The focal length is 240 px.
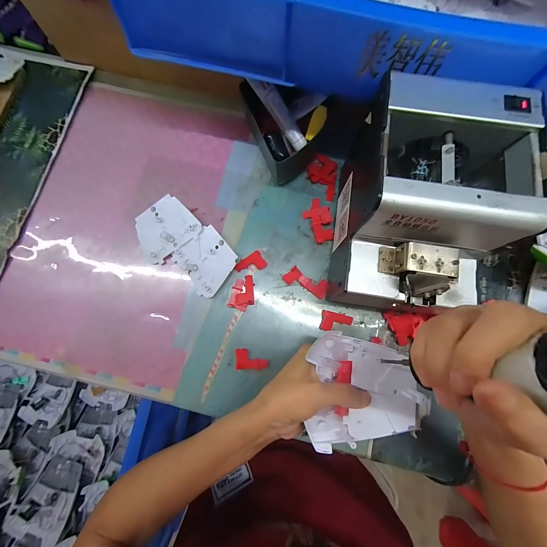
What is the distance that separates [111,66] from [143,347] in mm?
416

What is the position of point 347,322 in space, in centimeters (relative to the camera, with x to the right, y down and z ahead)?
(9.1, 6.0, 29.3)

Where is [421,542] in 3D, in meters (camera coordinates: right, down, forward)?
(0.521, 0.948, 0.847)

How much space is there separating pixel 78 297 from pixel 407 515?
4.150 feet

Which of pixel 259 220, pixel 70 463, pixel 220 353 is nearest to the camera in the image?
pixel 220 353

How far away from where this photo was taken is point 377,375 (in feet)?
0.749

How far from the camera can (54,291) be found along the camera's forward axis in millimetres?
306

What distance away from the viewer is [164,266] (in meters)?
0.311

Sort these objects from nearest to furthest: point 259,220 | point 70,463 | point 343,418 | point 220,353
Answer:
point 343,418 → point 220,353 → point 259,220 → point 70,463

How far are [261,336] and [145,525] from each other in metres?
0.207

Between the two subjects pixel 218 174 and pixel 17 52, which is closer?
pixel 218 174

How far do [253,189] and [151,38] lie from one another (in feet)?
0.572

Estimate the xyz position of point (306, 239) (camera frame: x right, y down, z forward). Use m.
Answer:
(0.043, -0.045, 0.317)

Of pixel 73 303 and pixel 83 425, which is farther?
pixel 83 425

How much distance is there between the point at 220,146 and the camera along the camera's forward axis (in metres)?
0.345

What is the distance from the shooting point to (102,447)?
0.459 meters

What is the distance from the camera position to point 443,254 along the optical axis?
205mm

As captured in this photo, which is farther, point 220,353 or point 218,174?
point 218,174

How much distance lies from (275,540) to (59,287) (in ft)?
1.225

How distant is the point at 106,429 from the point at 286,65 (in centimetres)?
68.4

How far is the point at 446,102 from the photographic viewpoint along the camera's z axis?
194 millimetres

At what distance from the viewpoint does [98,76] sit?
369 mm

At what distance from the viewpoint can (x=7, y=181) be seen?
336mm
